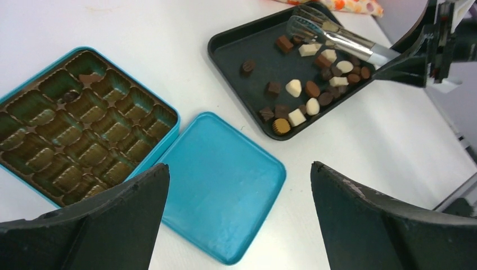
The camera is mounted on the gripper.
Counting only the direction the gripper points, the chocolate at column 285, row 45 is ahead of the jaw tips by 39.5 centimeters.
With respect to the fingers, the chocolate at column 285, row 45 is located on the right.
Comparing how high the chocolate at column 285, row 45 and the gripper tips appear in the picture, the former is higher.
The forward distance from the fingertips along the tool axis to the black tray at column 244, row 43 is 38.6 centimeters.
